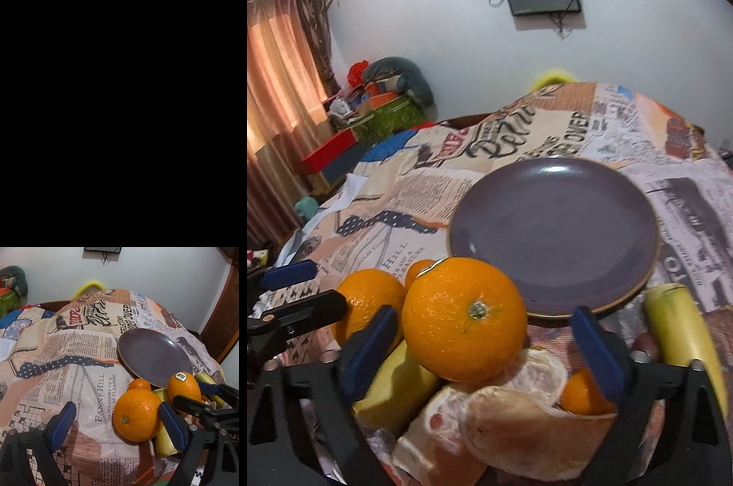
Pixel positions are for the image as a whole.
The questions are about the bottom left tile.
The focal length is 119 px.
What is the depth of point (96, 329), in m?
0.297
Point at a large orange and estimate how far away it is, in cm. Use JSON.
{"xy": [137, 414], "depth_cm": 11.8}
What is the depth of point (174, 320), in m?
0.568
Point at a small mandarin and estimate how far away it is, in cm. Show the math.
Location: (139, 384)
Edges: (128, 384), (150, 384)
Size in pixels = 150 - 128 = 22 px
True size ~ 3.4 cm
Depth = focal length * true size / size in pixels = 119 * 3.4 / 22 = 18.4 cm
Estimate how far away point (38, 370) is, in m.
0.192
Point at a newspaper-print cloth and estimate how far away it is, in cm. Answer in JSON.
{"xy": [86, 355], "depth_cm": 22.5}
